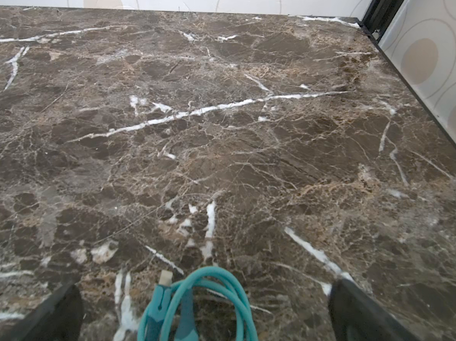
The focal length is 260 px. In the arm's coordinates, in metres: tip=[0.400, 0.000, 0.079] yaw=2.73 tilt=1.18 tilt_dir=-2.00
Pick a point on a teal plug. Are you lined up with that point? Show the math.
Teal plug: pixel (185, 339)
Where the gripper would land, going straight down: (200, 327)
Error right in the image: about -0.009 m
Error up in the image: about -0.007 m
Image right, in the arm's axes = (cos(yaw), sin(yaw)) = (cos(2.73), sin(2.73)) = (-0.916, 0.400)
Image up, in the arm's axes = (-sin(yaw), cos(yaw)) = (-0.400, -0.916)
Move = error right * image right + error up * image up = -0.009 * (-0.916, 0.400) + (-0.007) * (-0.400, -0.916) = (0.011, 0.003) m
New position = tip + move = (0.400, 0.000) + (0.011, 0.003) = (0.411, 0.003) m
Distance to move = sqrt(0.011^2 + 0.003^2) = 0.011 m
Lined up (within 0.02 m)? 0.011 < 0.02, so yes
